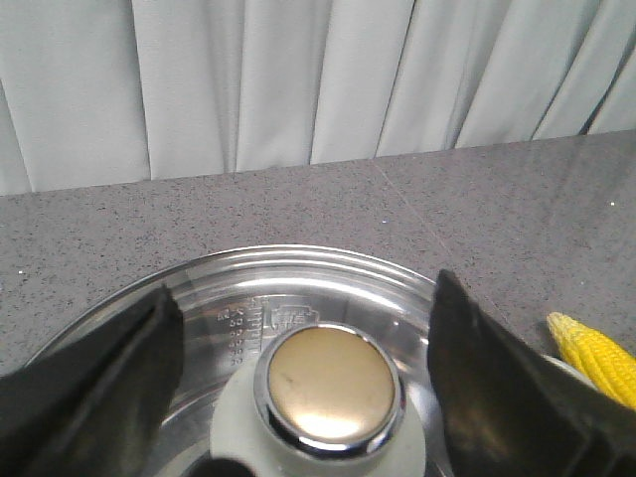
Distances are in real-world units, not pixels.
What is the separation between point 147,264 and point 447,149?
43.8 centimetres

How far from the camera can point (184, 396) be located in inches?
9.93

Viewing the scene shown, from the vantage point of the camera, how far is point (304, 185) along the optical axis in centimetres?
57.1

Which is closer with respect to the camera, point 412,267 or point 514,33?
point 412,267

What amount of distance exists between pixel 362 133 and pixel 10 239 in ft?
1.287

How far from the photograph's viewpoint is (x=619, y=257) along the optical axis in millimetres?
533

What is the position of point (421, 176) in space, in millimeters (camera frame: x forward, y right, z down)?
(619, 131, -51)

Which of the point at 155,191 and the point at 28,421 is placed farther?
the point at 155,191

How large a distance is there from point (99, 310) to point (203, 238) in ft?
0.814

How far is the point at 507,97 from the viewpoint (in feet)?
2.163

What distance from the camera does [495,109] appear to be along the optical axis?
665 mm

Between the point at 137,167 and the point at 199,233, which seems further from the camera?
the point at 137,167

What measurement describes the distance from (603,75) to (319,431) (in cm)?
73.8

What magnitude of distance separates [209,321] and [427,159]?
470 mm

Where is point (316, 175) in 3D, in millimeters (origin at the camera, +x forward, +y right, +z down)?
(591, -3, -50)

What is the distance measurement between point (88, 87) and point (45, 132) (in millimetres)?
62

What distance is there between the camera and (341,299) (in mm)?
269

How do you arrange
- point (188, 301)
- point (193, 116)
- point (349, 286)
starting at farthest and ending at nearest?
point (193, 116) > point (349, 286) > point (188, 301)

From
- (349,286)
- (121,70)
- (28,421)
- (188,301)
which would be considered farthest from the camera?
(121,70)

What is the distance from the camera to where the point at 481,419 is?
8.7 cm

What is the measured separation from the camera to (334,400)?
14.1 cm

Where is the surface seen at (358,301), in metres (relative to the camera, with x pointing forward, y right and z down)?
(0.267, 0.022, 0.047)

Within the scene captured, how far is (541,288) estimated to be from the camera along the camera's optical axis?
0.479 metres
